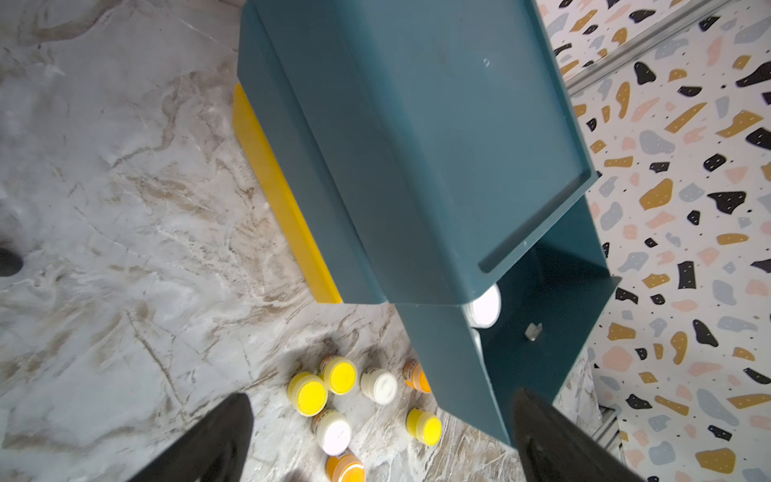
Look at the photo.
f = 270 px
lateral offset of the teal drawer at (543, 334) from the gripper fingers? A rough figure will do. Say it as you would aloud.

Thirteen centimetres right.

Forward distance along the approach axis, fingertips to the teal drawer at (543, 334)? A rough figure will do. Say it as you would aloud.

Ten centimetres.

